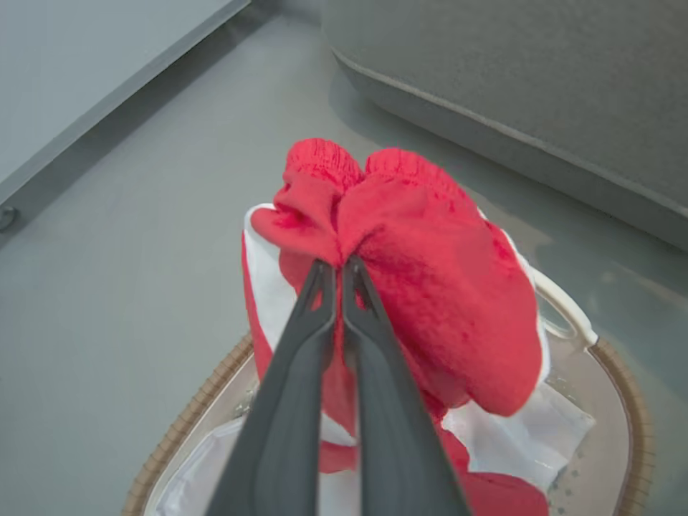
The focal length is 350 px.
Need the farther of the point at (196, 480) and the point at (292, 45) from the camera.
The point at (292, 45).
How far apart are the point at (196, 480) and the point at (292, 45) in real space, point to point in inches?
24.1 inches.
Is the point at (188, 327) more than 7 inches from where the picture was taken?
Yes.
